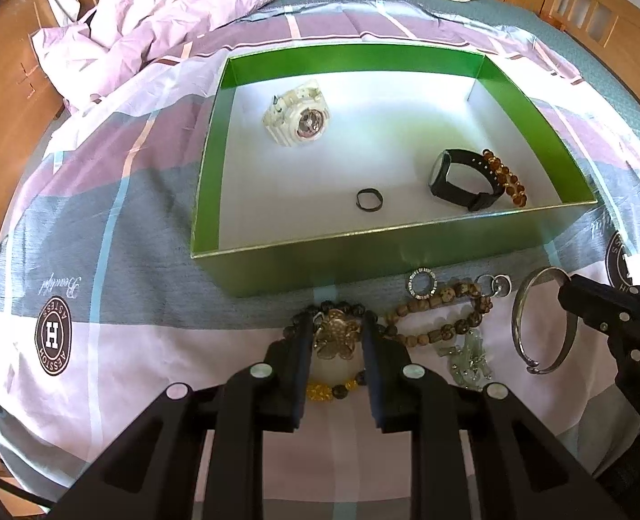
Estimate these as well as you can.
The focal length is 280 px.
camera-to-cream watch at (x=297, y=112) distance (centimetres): 20.7
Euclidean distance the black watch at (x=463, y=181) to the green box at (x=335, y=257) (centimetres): 15.9
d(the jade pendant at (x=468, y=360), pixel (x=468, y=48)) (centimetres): 51.0
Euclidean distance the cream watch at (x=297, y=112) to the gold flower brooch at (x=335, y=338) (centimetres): 17.7
